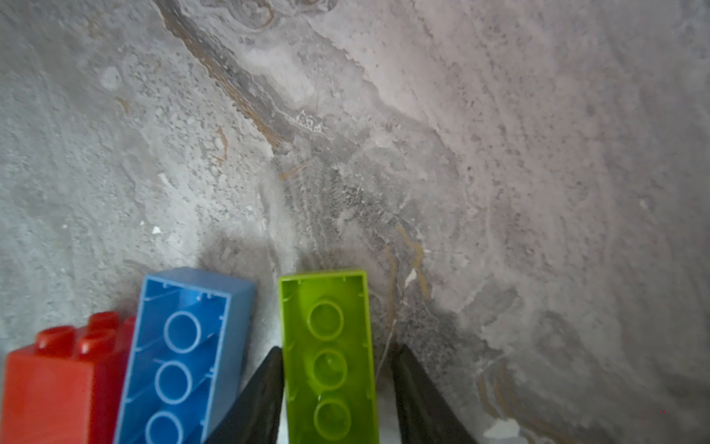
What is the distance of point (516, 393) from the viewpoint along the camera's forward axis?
93mm

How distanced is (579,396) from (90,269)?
206mm

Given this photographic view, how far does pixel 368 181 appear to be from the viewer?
102 millimetres

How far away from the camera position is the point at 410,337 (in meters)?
0.10

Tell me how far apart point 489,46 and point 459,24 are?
0.01 metres

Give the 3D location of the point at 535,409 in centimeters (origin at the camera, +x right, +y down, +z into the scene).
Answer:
(7.3, 6.7, 9.2)

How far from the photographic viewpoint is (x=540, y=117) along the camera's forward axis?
0.316ft

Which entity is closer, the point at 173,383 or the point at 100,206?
the point at 173,383

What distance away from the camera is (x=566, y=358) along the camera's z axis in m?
0.09

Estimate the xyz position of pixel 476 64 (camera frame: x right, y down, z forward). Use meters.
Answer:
(0.055, -0.057, 0.100)

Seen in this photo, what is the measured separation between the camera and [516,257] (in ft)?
0.31

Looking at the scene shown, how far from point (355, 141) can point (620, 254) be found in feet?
0.35

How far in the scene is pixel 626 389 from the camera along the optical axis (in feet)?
0.29

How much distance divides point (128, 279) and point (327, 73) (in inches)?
4.78

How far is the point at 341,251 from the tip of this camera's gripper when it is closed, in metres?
0.04

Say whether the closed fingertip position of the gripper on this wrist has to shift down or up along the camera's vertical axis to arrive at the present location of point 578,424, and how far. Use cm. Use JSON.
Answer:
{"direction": "down", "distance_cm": 2.1}

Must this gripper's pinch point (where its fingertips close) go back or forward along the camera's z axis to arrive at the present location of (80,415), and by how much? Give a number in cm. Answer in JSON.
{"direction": "back", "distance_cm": 1.7}

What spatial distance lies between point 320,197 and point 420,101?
0.180 feet

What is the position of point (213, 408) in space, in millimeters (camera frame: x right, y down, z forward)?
(-41, 59, 81)

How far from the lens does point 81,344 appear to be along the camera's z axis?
83mm

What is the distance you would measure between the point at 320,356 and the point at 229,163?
0.268 feet

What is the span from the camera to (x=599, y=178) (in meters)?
0.09

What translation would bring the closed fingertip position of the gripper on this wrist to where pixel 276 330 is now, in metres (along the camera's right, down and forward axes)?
(-0.025, -0.006, 0.009)
